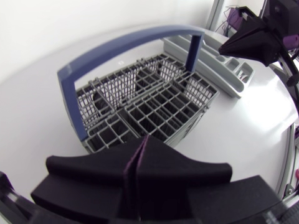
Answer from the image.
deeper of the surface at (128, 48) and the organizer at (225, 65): the organizer at (225, 65)
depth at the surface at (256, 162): 27 cm
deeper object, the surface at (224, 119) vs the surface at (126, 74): the surface at (224, 119)
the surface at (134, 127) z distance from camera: 18 cm
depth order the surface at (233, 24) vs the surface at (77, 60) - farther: the surface at (233, 24)
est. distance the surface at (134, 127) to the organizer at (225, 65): 47 cm
